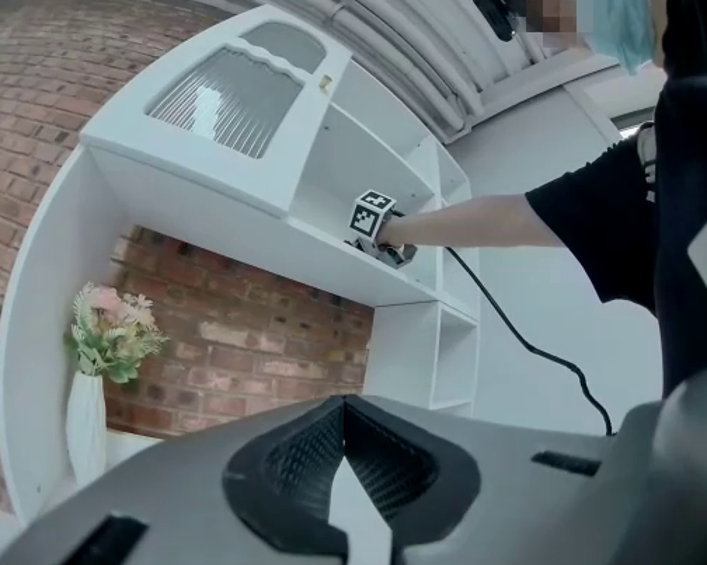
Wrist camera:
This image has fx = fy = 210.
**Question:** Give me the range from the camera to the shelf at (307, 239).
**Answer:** 31.9 cm or so.

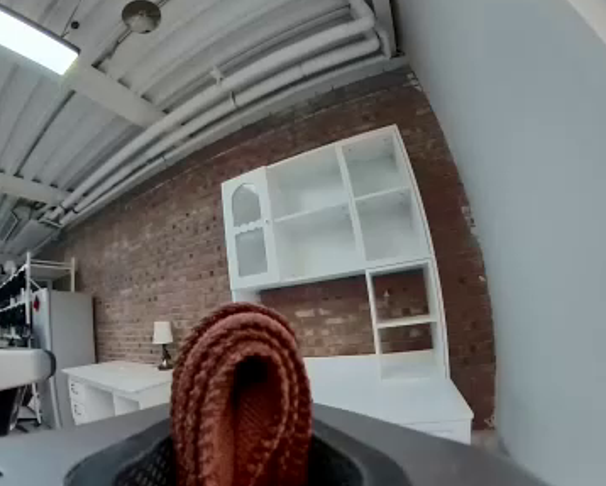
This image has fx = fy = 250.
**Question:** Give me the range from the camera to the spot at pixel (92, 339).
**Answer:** 210.0 cm or so.

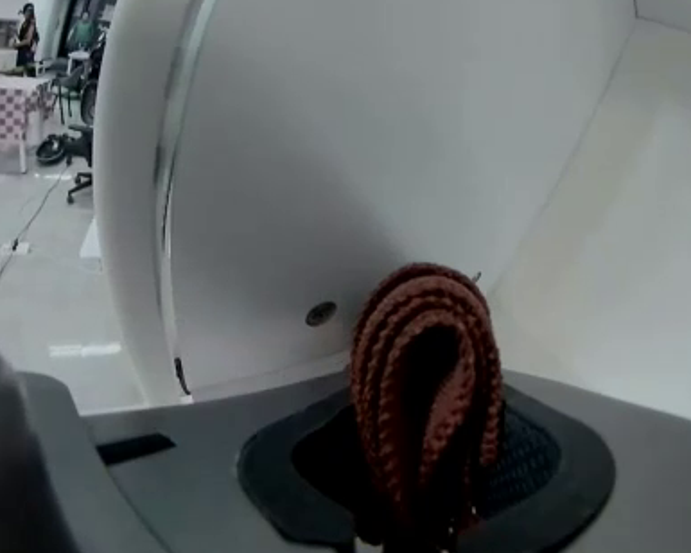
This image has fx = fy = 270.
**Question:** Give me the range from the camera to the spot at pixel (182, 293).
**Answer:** 8.8 cm or so.

